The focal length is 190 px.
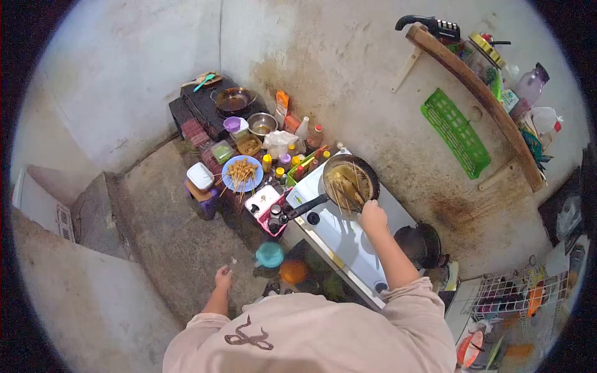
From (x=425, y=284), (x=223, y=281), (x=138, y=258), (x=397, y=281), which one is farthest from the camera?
(x=138, y=258)

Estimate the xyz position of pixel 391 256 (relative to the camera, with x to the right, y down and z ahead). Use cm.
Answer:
(22.1, 16.1, 42.0)

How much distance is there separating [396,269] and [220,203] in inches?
53.23

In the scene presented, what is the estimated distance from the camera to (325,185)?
75.9 centimetres

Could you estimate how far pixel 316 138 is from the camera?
3.473 feet

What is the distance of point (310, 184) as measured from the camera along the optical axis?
0.787 m

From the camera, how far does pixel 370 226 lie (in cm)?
48.2

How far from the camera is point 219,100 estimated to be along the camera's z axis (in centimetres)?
113.0

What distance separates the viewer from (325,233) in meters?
0.750

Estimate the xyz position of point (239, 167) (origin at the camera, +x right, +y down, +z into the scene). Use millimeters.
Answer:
(-350, -130, 1011)

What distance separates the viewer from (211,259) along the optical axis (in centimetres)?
123.3

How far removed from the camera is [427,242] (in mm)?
703

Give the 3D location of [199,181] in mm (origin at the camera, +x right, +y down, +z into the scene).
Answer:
(-677, -63, 1120)

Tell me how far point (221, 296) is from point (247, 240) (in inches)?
35.80

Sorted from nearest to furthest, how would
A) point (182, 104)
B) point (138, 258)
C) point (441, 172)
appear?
1. point (441, 172)
2. point (138, 258)
3. point (182, 104)

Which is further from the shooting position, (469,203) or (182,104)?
(182,104)

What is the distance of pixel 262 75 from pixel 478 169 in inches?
51.20

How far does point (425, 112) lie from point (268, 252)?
1.060m

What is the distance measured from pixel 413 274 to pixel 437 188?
490mm

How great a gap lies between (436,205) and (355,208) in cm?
42.0

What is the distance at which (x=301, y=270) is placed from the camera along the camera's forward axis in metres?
1.274

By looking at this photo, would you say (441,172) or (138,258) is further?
(138,258)

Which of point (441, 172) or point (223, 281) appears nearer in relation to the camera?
point (223, 281)
